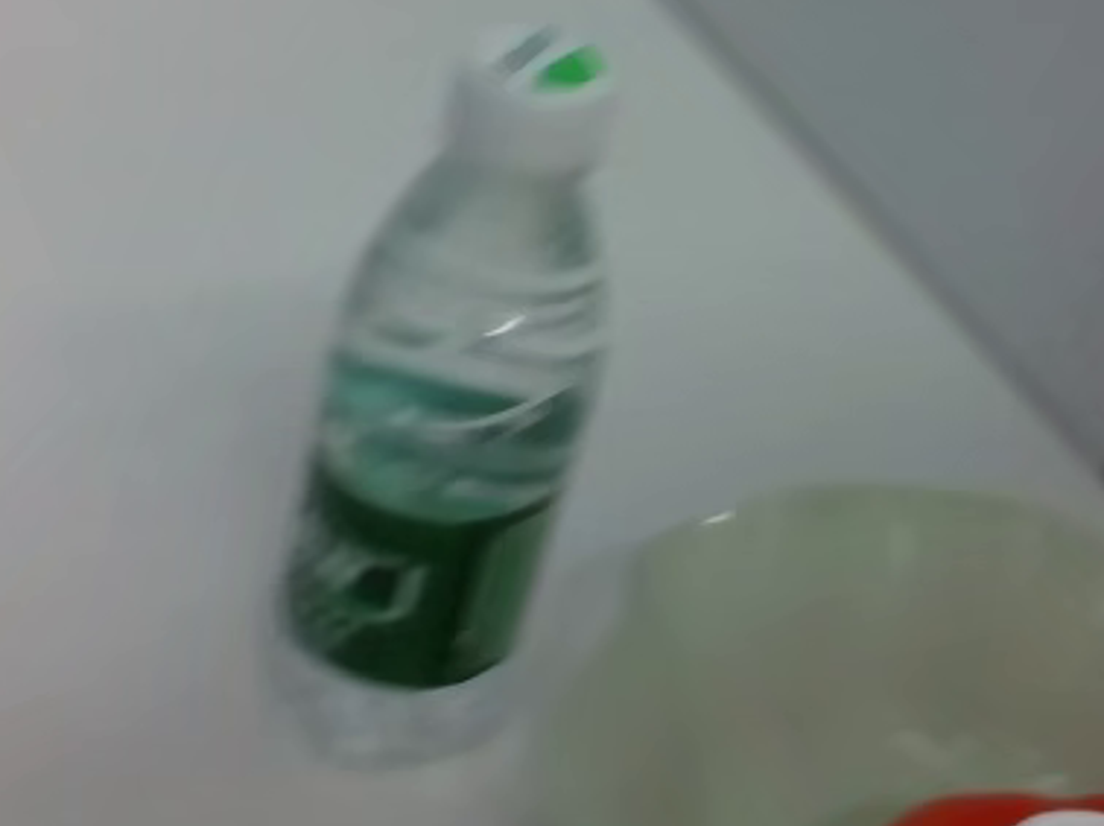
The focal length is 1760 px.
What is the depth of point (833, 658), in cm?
45.7
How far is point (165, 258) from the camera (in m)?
0.562
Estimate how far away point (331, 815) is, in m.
0.411
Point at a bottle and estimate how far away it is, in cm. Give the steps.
Pixel: (454, 436)
Endpoints: (327, 359), (580, 431)
Size in pixels = sqrt((580 - 327)^2 + (431 - 359)^2) = 263 px
Real size: about 5.7 cm
Distance = focal length * real size / size in pixels = 1760 * 5.7 / 263 = 38.1 cm
